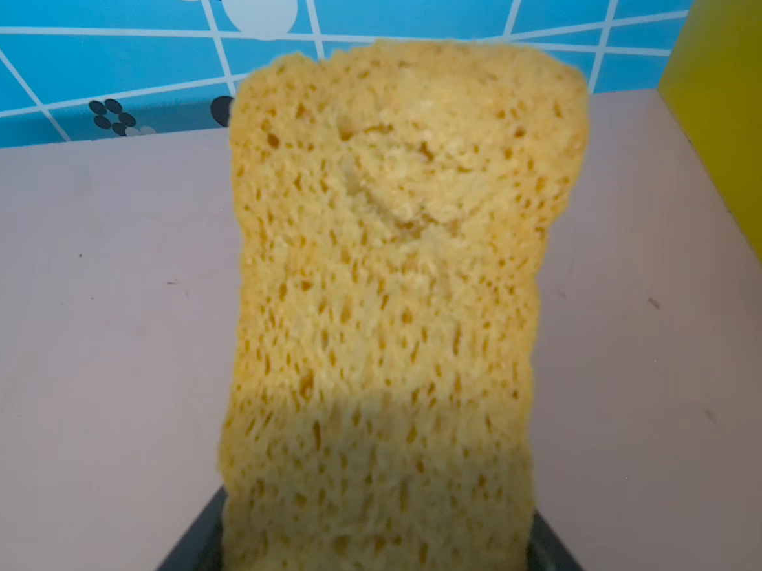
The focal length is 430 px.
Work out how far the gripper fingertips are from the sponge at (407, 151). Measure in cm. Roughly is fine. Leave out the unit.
7
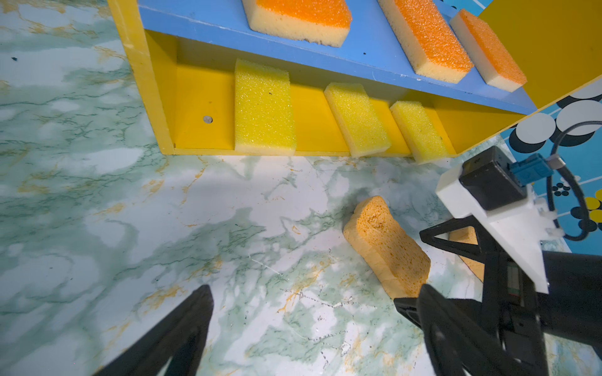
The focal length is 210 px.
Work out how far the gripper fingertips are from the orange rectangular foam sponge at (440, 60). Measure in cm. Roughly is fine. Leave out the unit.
22
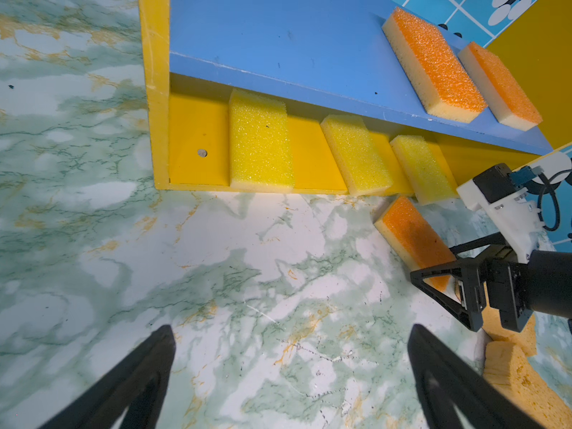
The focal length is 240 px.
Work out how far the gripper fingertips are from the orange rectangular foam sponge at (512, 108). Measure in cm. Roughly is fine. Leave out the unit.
36
